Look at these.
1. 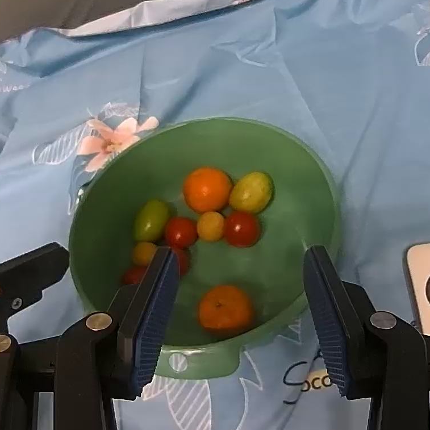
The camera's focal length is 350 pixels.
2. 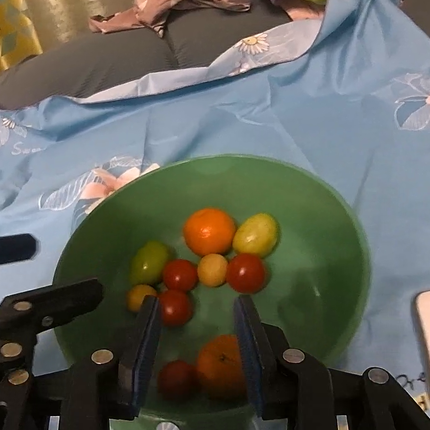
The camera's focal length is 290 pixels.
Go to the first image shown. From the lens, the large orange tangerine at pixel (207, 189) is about 31.3 centimeters away.
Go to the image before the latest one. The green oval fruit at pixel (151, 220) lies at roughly 30.5 centimeters from the camera.
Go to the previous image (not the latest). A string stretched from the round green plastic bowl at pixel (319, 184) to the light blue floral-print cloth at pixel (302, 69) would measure 26.3 centimeters.
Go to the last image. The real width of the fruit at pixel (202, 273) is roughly 2.4 centimeters.
